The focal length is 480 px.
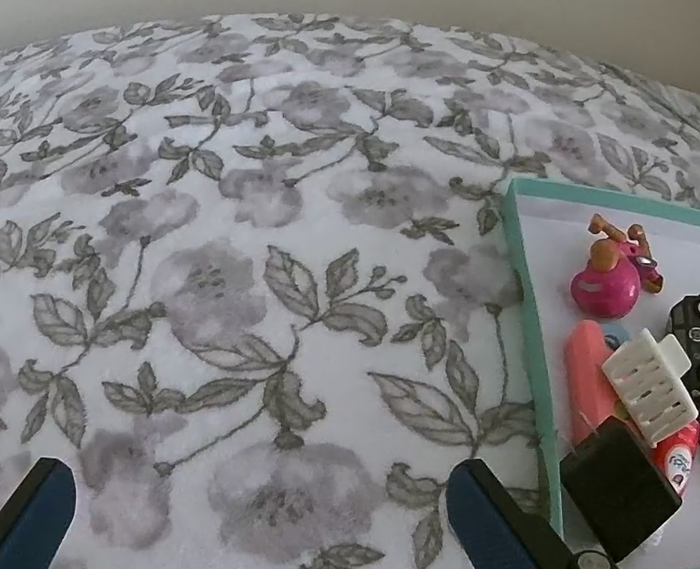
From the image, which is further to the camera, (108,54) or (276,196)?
(108,54)

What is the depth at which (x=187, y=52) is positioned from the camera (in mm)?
446

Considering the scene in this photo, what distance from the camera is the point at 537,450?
0.733ft

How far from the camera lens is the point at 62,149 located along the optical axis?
1.159ft

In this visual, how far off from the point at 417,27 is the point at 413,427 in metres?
0.433

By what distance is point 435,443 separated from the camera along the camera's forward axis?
22.4 cm

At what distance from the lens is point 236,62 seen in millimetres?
426

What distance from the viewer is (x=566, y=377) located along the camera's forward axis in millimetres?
244

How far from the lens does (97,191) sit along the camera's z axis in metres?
0.319

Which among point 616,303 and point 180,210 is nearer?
point 616,303

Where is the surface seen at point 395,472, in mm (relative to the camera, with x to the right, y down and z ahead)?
(23, 87, 215)

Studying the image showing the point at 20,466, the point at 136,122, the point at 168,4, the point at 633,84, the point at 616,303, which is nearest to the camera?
the point at 20,466

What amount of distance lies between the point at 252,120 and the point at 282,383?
0.225m

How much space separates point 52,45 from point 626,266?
2.203 feet

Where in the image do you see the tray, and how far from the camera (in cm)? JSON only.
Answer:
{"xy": [527, 294], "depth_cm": 24.9}

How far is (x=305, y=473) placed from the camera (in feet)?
0.697

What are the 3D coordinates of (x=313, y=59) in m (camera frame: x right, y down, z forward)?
(-0.027, -0.217, 0.428)

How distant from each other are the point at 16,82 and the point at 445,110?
0.487 metres
